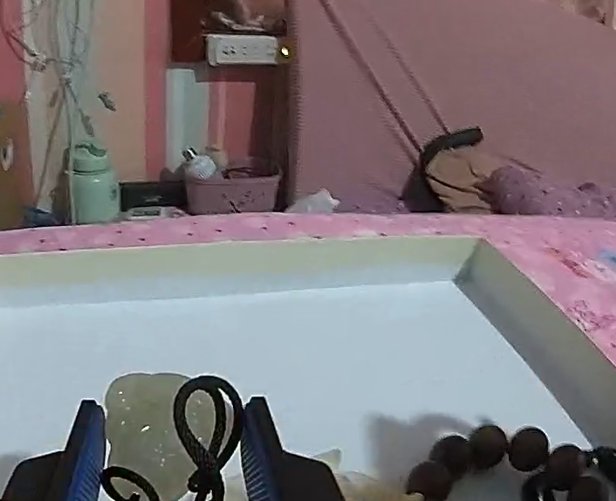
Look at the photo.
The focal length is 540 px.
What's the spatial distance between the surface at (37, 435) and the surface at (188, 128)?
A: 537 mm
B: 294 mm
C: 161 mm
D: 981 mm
D
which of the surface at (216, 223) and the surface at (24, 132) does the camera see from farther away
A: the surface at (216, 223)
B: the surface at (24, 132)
B
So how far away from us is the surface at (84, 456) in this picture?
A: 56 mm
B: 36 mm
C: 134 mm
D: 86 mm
D
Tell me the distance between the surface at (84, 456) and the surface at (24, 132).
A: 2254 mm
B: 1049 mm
B
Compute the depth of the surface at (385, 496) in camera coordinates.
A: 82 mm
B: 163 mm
B
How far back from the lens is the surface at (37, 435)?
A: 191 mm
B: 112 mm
A
